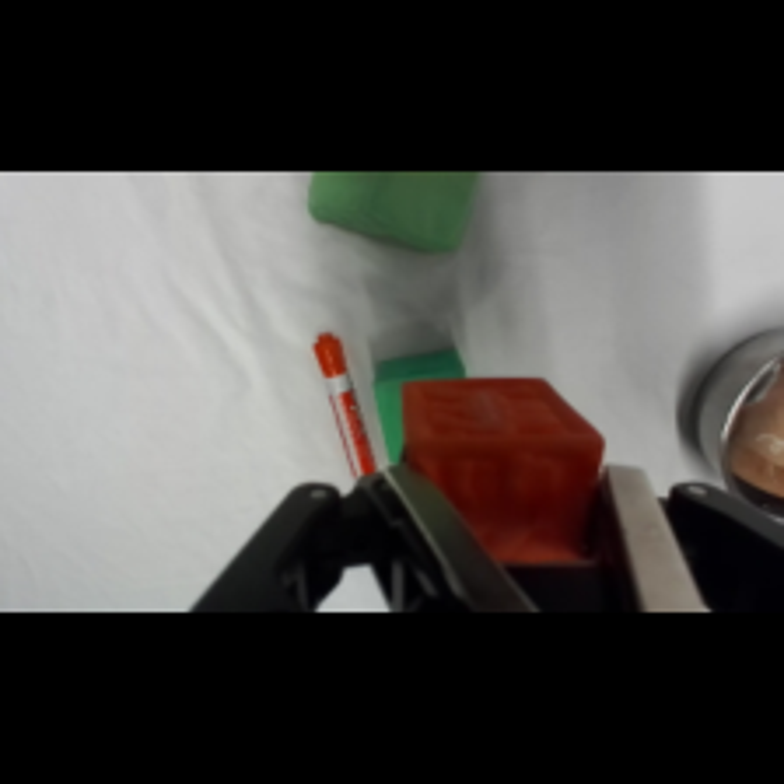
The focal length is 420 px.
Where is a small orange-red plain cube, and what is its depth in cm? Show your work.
Pixel: (519, 467)
Endpoints: (418, 470), (596, 470)
Apparent span = 596 - 418 = 178 px
Physical span: about 4.6 cm
Distance = focal length * physical span / apparent span = 420 * 4.6 / 178 = 10.9 cm
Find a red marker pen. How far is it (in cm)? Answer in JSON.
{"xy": [330, 355], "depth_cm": 28.7}
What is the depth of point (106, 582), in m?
0.369
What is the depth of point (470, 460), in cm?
11.0
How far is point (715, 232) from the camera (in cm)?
26.4
